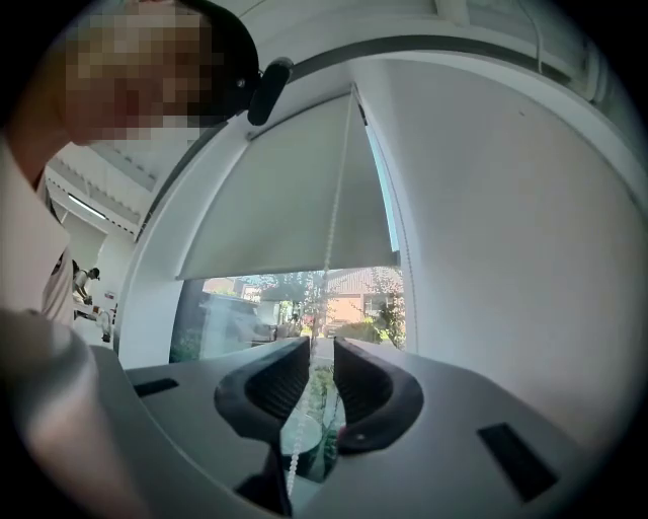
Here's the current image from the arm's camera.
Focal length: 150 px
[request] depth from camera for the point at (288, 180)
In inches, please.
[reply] 15.0 inches, roughly.
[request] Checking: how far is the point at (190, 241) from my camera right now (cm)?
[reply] The point at (190, 241) sits about 53.2 centimeters away.
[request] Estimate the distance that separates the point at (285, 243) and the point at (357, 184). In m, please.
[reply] Straight line: 0.184 meters.
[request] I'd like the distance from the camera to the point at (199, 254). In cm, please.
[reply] It's 43.9 centimeters away.
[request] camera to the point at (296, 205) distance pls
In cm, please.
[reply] About 32.1 centimeters from the camera.
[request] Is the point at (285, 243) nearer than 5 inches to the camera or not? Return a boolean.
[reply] False
